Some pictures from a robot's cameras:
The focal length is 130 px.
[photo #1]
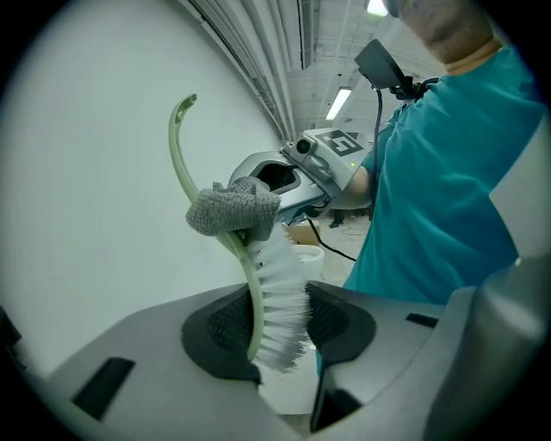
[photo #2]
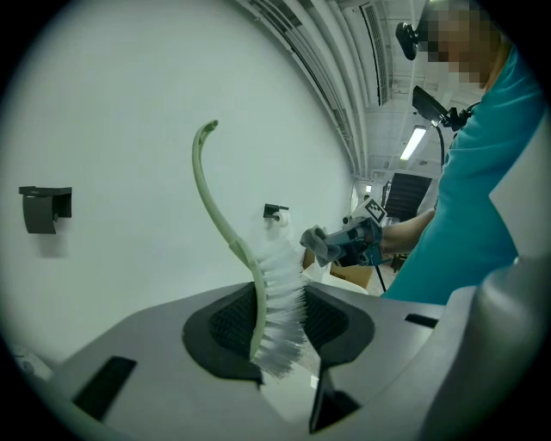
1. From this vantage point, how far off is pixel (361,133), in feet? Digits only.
5.6
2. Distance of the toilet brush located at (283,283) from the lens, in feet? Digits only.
0.3
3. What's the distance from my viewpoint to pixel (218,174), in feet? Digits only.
2.0
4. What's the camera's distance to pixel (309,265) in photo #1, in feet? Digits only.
4.1
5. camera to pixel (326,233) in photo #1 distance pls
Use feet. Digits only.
9.2
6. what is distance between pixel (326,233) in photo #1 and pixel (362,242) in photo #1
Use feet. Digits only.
2.6
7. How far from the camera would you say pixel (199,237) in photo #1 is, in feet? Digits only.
2.4
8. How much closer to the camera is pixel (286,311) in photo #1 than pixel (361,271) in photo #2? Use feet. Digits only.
3.8
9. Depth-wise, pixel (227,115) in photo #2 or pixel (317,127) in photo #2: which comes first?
pixel (227,115) in photo #2
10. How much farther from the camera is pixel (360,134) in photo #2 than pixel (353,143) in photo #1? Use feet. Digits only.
5.4
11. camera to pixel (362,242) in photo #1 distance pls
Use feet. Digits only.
7.2
